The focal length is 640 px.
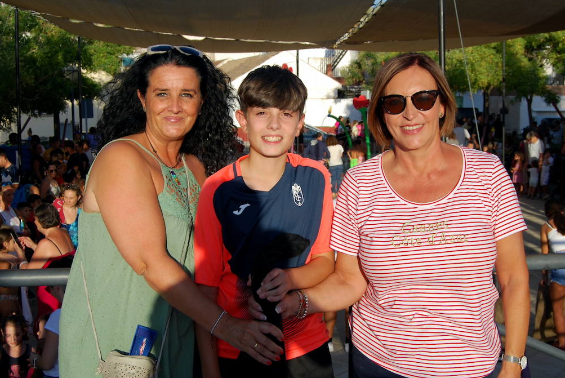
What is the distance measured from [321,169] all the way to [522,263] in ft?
2.34

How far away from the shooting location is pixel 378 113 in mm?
2270

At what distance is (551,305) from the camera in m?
6.54

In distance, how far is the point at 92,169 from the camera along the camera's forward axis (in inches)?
76.4

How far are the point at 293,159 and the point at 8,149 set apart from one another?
54.2ft

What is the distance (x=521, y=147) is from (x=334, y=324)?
1332 centimetres

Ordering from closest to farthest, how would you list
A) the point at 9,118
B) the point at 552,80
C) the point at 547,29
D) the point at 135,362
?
the point at 135,362
the point at 547,29
the point at 9,118
the point at 552,80

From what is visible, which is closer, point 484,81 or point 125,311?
point 125,311

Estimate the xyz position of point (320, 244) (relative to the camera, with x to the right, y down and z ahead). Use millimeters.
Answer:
(124, 182, 2097)

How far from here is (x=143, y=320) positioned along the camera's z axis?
1962mm

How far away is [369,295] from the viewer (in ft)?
7.00

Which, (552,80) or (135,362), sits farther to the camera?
(552,80)

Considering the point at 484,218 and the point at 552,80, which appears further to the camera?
the point at 552,80

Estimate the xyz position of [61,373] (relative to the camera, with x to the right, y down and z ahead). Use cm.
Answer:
(-70, 58, 204)

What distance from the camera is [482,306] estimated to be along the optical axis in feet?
6.60

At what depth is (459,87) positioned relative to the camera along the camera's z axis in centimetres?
2929

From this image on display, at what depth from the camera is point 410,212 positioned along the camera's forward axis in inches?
79.0

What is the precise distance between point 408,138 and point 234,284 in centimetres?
73

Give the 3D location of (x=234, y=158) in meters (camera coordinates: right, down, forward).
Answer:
(-0.19, -0.12, 2.52)

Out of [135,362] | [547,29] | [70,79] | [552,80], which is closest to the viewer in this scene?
[135,362]

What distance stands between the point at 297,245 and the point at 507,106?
39479 millimetres

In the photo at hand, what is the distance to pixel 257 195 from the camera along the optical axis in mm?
2020

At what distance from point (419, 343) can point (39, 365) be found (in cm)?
255
